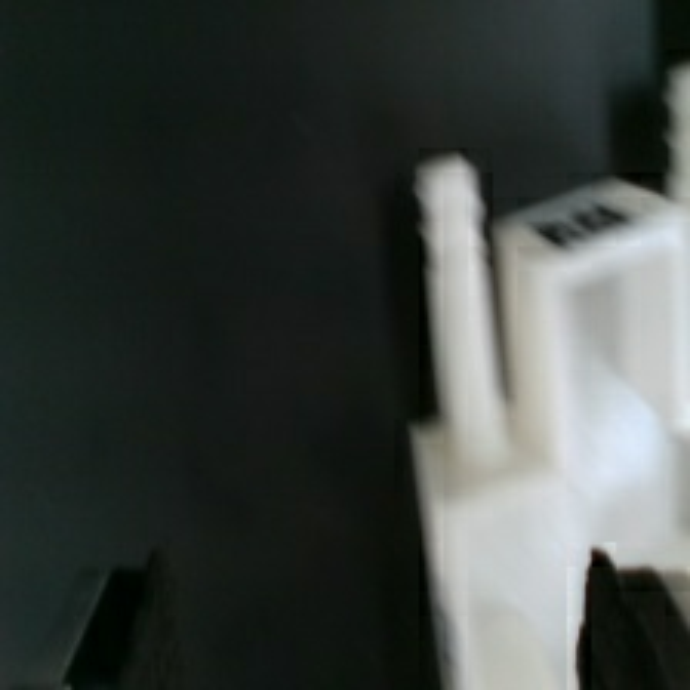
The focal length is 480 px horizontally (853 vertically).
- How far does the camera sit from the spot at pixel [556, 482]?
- 16.2 cm
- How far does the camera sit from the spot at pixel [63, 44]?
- 13.3 cm
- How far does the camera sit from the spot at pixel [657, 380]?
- 15.9 cm
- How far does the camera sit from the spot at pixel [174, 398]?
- 15.0 cm
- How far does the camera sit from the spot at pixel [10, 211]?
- 13.9 cm
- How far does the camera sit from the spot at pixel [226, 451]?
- 15.4 cm
